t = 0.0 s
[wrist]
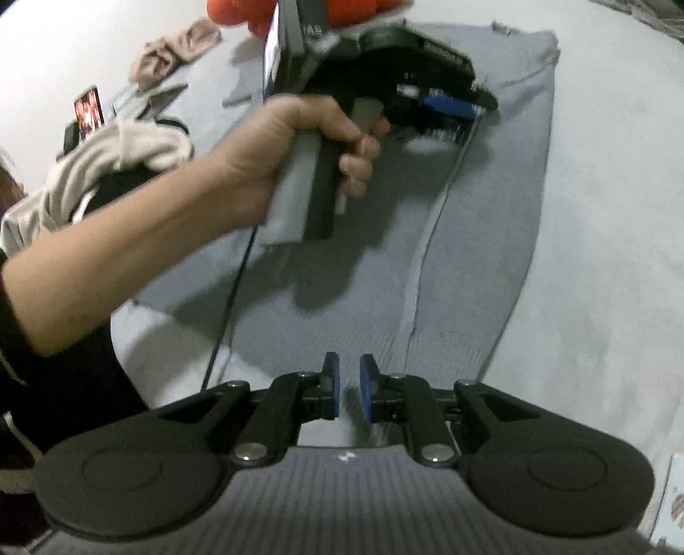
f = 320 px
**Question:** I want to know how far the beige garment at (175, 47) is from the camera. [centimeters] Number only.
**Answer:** 59.6

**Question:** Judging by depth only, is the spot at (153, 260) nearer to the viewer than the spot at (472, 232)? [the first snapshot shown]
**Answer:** Yes

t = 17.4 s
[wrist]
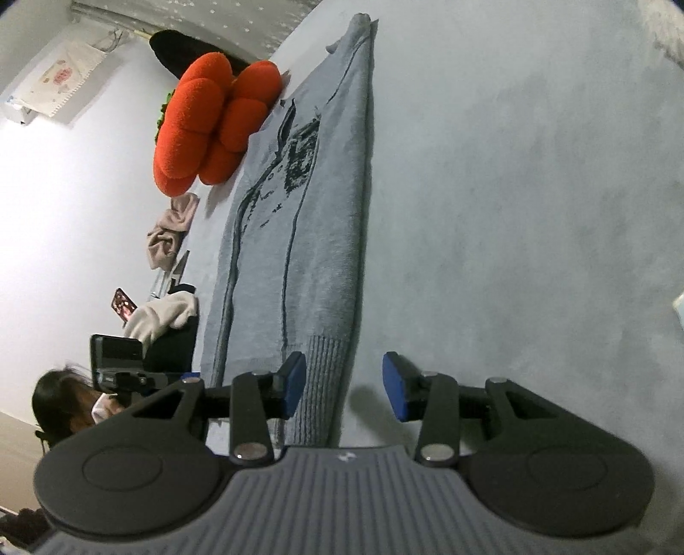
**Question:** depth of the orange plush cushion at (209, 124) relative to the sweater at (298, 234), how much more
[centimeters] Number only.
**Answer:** 27.2

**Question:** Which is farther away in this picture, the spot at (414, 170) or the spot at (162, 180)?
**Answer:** spot at (162, 180)

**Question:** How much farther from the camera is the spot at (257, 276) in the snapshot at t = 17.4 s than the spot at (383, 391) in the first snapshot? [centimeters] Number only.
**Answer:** 19.6

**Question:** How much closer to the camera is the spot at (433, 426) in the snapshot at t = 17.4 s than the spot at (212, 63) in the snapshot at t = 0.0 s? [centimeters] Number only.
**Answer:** 48.2

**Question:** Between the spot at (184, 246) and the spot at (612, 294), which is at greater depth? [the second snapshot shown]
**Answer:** spot at (184, 246)

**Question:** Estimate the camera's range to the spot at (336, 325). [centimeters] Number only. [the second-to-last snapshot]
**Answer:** 19.9

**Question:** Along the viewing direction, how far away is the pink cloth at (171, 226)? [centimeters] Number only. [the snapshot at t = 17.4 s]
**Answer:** 90.9

